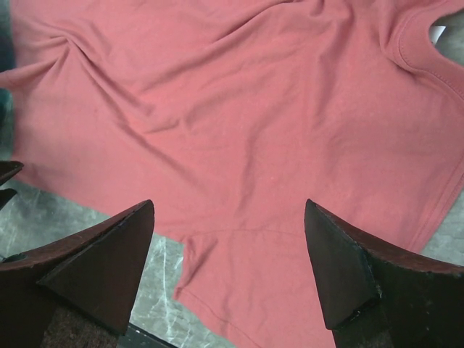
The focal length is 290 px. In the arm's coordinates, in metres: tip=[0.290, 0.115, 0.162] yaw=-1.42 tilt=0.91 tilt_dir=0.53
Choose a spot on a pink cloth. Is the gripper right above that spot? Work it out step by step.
Pink cloth: at (229, 112)
Spot straight below the gripper: (299, 184)
Gap right in the picture ≈ -0.077 m
Gap up in the picture ≈ 0.076 m
Picture right, in the arm's axes = (cos(yaw), sin(yaw)) = (cos(-1.42), sin(-1.42)) = (0.150, -0.989)
Picture up, in the arm's axes = (-sin(yaw), cos(yaw)) = (0.989, 0.150)
Move = gap right × picture right + gap up × picture up = -0.077 × (0.150, -0.989) + 0.076 × (0.989, 0.150) = (0.064, 0.088) m
Goal = tip + move = (0.290, 0.115) + (0.064, 0.088) = (0.354, 0.203) m
Distance to move = √(0.064² + 0.088²) = 0.109 m
Lined up (within 0.02 m)? 0.109 ≥ 0.02, so no
